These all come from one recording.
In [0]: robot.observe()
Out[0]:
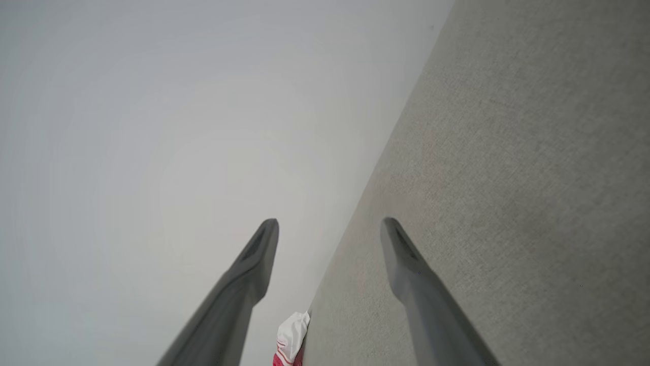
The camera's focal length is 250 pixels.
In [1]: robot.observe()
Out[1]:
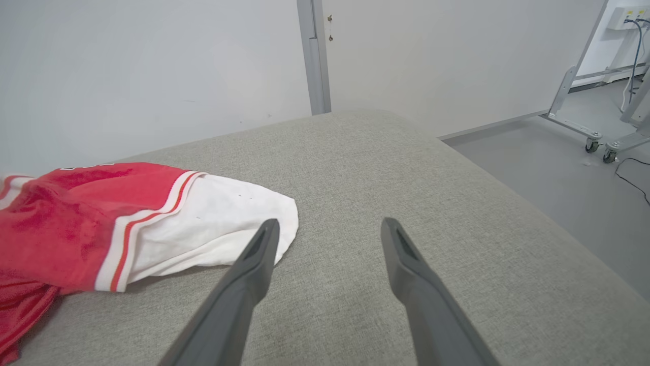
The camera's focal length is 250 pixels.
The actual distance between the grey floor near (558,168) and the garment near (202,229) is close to 121 centimeters.
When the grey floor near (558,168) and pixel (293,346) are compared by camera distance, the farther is the grey floor near (558,168).
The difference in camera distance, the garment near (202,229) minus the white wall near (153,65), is -24 centimeters.
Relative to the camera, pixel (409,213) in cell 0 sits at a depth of 27 centimeters.
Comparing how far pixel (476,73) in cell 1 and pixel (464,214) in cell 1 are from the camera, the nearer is pixel (464,214) in cell 1.
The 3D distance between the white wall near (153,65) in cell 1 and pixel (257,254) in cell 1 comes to 51 centimeters.
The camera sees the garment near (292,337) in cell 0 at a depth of 58 centimeters.
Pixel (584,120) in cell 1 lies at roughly 107 centimeters from the camera.
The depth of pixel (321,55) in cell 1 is 58 centimeters.
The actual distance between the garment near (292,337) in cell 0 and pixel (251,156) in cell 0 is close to 43 centimeters.
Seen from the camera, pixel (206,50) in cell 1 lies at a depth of 46 centimeters.
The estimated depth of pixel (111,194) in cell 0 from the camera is 61 centimeters.
